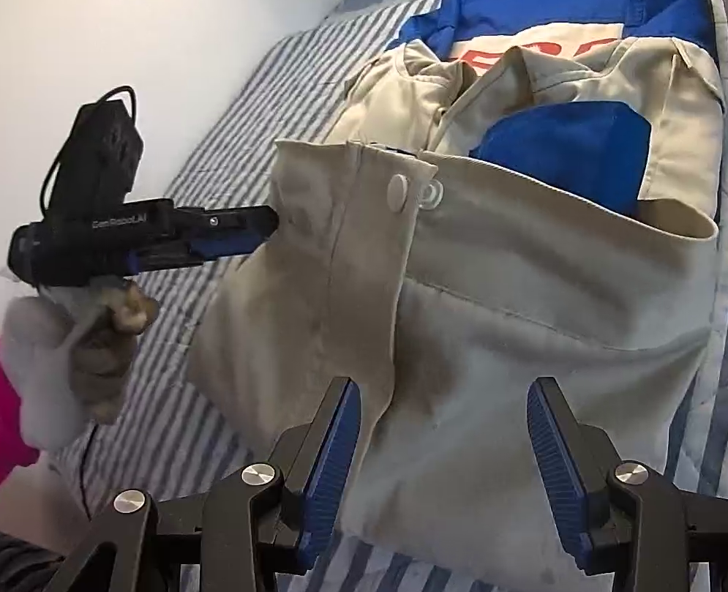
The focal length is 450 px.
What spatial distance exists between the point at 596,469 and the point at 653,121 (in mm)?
249

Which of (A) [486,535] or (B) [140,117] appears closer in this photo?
(A) [486,535]

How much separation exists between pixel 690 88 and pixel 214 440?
0.402 metres

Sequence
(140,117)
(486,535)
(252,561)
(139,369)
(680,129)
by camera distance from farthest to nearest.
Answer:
(140,117) → (139,369) → (680,129) → (486,535) → (252,561)

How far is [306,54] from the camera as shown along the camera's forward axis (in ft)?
1.862

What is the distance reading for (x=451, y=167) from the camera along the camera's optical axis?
0.162m

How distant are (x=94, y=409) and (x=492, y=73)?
1.100ft

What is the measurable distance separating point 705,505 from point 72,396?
0.302 metres

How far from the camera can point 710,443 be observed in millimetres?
142

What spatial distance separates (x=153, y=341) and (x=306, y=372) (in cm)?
25.7

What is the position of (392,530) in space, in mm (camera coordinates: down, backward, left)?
(111, -193, -10)

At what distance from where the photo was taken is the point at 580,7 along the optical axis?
1.034 feet

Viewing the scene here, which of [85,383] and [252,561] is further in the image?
[85,383]

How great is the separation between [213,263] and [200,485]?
0.666ft

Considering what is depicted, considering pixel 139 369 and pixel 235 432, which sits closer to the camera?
pixel 235 432

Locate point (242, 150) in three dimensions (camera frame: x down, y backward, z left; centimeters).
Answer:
(-16.9, -50.5, 14.9)

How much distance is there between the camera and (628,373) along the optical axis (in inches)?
6.13

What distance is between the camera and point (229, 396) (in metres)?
0.269

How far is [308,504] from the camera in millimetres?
74

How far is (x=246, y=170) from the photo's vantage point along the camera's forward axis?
0.468 metres

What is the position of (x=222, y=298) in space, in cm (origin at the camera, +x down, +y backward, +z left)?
(0.2, -28.9, 9.4)

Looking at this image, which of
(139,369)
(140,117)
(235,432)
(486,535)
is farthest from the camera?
(140,117)

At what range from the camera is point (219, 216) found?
24.6cm
